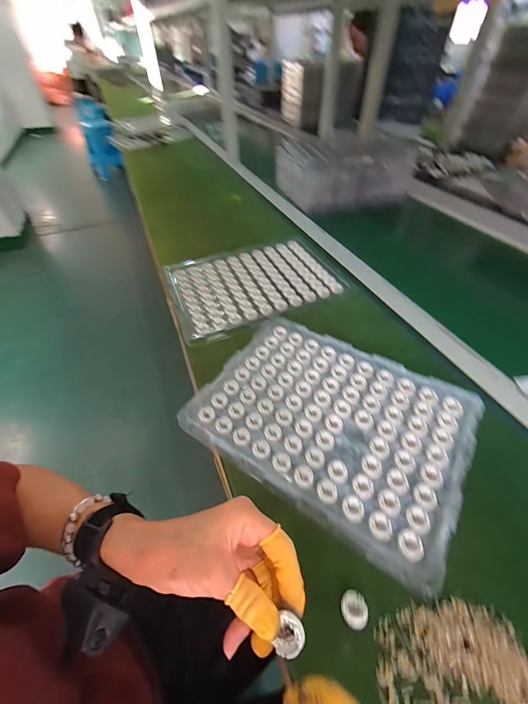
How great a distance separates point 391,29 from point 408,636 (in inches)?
61.55

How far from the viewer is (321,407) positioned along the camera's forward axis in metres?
0.421

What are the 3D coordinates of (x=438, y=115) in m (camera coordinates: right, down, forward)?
(1.003, -1.353, 1.699)

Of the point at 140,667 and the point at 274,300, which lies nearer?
the point at 140,667

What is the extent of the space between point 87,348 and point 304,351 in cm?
138.1

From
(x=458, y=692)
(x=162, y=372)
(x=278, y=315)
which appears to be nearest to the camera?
(x=458, y=692)

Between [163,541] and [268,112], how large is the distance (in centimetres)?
252.4

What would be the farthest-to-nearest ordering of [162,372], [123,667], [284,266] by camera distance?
[162,372] → [284,266] → [123,667]

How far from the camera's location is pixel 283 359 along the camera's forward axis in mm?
483

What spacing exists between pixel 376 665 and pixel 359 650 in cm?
1.5

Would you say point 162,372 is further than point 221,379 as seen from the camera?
Yes

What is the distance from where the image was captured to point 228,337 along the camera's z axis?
53.5 cm

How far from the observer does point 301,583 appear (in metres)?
0.213

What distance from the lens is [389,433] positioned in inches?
15.32

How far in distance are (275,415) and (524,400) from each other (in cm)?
36.1

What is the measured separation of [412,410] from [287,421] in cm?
17.4

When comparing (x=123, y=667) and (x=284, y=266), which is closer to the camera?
(x=123, y=667)

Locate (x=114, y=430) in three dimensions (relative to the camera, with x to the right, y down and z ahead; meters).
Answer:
(-0.772, 0.405, 1.535)

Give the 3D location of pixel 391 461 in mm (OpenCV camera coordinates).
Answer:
(157, 134, 365)

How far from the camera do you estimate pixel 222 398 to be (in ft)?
1.432

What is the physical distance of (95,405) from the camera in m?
1.495

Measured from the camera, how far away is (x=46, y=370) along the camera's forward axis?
1467 millimetres

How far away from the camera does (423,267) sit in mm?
1365
